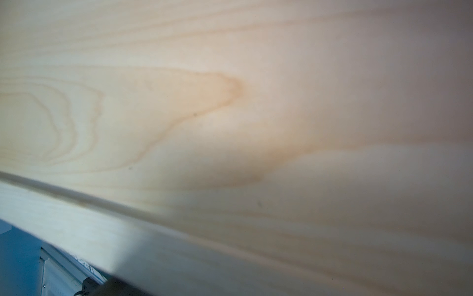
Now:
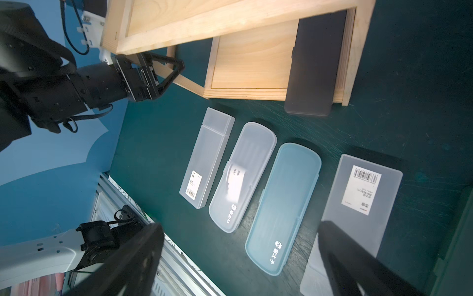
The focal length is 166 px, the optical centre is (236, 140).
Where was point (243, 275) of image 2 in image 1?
out of view
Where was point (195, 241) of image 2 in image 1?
out of view
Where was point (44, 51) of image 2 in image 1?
moved
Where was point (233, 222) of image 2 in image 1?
out of view
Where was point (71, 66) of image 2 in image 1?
out of view
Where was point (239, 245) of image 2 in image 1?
out of view
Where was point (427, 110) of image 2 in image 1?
out of view
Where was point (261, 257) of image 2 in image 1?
out of view
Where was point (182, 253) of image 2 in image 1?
out of view
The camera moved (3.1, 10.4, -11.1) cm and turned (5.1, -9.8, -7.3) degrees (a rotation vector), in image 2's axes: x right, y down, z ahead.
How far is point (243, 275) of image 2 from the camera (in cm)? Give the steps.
Match in image 1: out of view, so can't triangulate
Depth ≈ 33.0 cm
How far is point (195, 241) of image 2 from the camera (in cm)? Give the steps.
Match in image 1: out of view, so can't triangulate
Depth ≈ 40.0 cm
